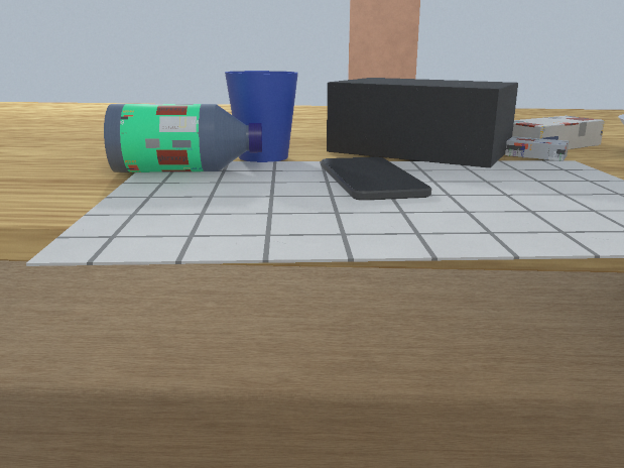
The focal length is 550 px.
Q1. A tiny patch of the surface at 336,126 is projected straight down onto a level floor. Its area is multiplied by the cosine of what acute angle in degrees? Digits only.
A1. 90

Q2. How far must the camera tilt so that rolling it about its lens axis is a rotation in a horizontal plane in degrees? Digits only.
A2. 71

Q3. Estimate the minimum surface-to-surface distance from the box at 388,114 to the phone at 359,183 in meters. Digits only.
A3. 0.038

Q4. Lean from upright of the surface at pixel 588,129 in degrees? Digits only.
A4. 0

